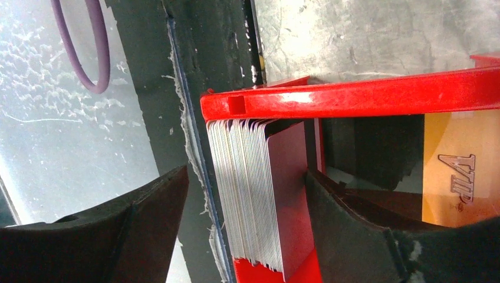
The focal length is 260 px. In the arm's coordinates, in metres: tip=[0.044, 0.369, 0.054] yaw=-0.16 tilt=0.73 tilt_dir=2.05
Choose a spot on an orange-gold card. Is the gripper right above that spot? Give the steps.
Orange-gold card: pixel (454, 171)
Where the gripper would land: (244, 172)
Offset right in the picture ≈ 0.104 m
Offset up in the picture ≈ 0.007 m
Picture right, in the arm's axes = (cos(yaw), sin(yaw)) = (cos(-0.16), sin(-0.16)) = (0.987, -0.159)
Picture up, in the arm's axes = (-sin(yaw), cos(yaw)) = (0.159, 0.987)
Move = offset right * picture right + offset up * picture up = 0.104 * (0.987, -0.159) + 0.007 * (0.159, 0.987) = (0.104, -0.010) m
New position = tip + move = (0.044, 0.369) + (0.104, -0.010) = (0.148, 0.359) m
Distance to move = sqrt(0.104^2 + (-0.010)^2) = 0.104 m
Lined up (within 0.02 m)? 0.104 >= 0.02, so no
